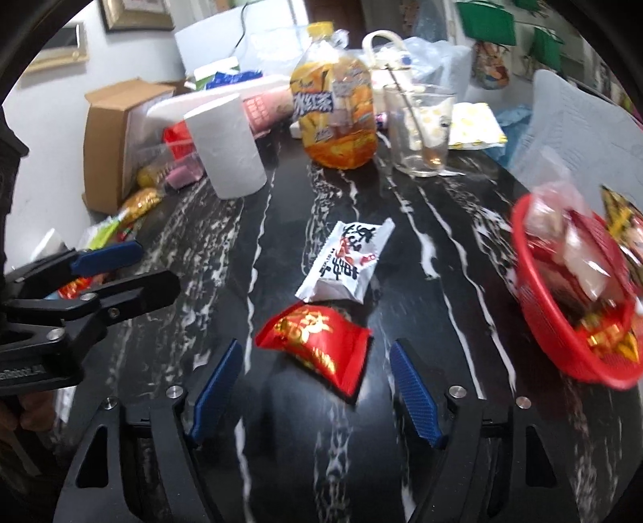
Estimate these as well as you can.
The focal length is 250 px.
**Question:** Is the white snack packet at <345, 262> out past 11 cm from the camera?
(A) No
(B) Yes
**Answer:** B

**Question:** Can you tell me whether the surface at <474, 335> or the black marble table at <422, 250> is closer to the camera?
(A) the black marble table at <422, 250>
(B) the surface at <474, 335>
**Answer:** B

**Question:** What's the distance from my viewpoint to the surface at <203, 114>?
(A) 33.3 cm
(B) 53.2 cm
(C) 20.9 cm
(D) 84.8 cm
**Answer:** C

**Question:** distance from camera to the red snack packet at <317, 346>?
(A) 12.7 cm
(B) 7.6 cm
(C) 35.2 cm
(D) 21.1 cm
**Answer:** A

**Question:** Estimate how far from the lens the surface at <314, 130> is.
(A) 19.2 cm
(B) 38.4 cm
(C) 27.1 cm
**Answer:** C

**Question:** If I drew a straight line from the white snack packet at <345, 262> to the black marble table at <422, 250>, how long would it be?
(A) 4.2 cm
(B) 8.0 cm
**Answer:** B

